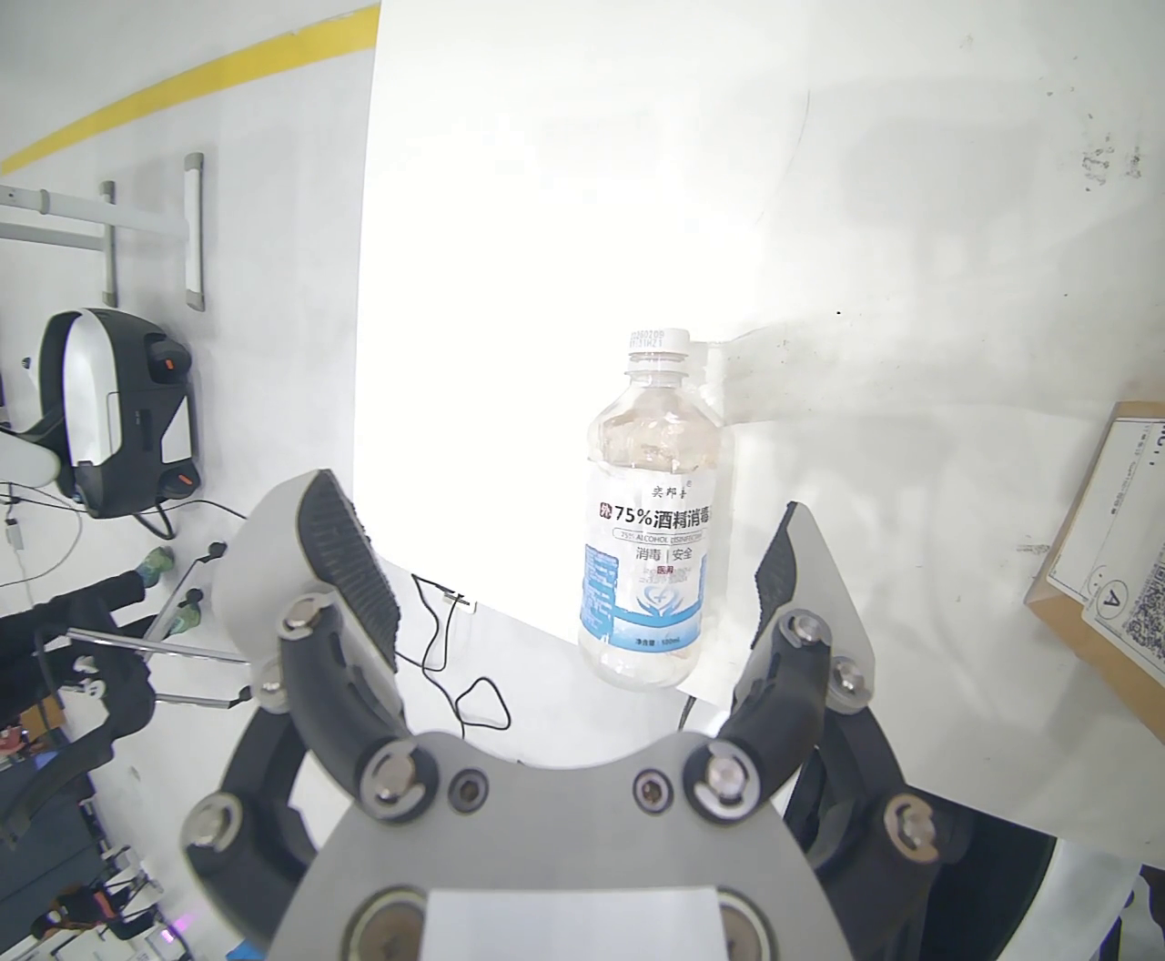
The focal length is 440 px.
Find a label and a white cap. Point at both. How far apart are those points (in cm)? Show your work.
Label: pixel (649, 521), depth ≈ 20.1 cm
White cap: pixel (665, 338), depth ≈ 19.5 cm
Gap in the image plane ≈ 8.3 cm
Depth gap = 20.1 - 19.5 = 0.6 cm
Straight-line distance = √(gap in the image plane² + depth gap²) = √(8.3² + 0.6²) = 8.3 cm
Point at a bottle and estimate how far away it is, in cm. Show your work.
Location: (653, 445)
Edge pixels: (641, 688), (659, 329)
Span in pixels = √((659 - 641)² + (688 - 329)²) = 359 px
Real span ≈ 17.3 cm
Depth = focal length · real span / span in pixels = 440 · 17.3 / 359 = 21.2 cm
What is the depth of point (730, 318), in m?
0.224
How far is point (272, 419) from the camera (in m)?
1.332
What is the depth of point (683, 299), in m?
0.232
